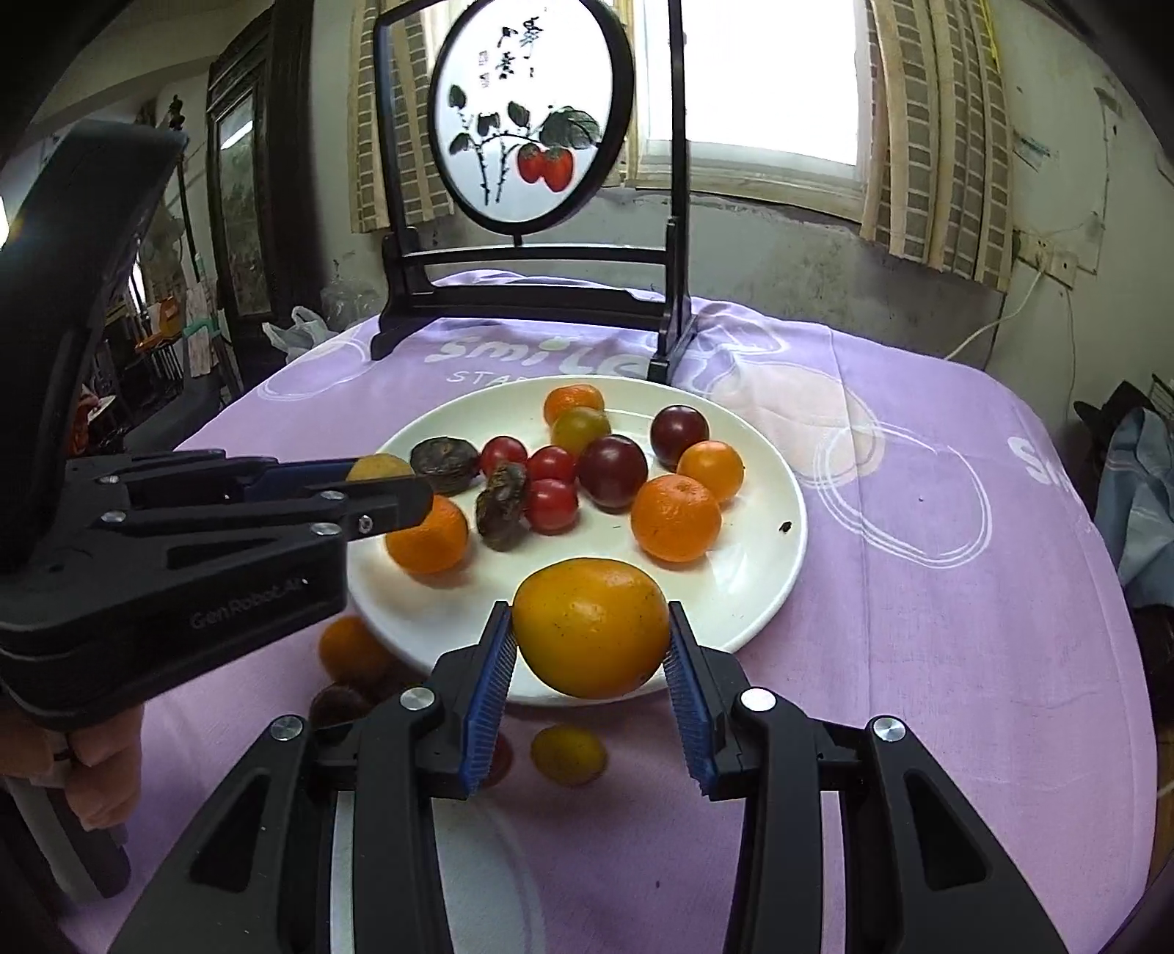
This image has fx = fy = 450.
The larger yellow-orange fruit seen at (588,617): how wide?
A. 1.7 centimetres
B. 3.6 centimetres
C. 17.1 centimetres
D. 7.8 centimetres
B.

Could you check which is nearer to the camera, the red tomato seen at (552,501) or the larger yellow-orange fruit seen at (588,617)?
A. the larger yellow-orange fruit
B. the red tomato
A.

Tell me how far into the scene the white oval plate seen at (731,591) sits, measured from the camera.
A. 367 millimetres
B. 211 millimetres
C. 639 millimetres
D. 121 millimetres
B.

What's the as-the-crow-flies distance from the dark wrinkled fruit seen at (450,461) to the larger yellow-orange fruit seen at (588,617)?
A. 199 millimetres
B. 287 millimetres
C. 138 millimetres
A.

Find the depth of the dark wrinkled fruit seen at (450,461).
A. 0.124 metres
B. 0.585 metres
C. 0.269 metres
C.

